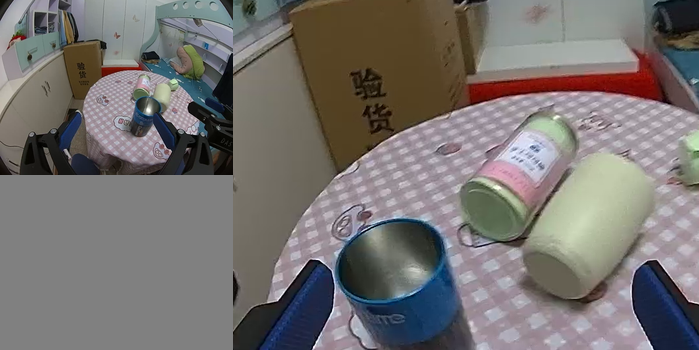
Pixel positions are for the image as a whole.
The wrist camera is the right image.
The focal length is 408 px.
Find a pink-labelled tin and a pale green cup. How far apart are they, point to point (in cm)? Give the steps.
Pink-labelled tin: pixel (523, 177), depth ≈ 35.4 cm
Pale green cup: pixel (585, 234), depth ≈ 27.9 cm
Difference in the image plane ≈ 5.2 cm
Depth difference = 35.4 − 27.9 = 7.5 cm
Straight-line distance = √(difference in the image plane² + depth difference²) = √(5.2² + 7.5²) = 9.1 cm
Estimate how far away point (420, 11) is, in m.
1.054
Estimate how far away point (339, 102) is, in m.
1.244
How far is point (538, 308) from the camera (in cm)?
30.4
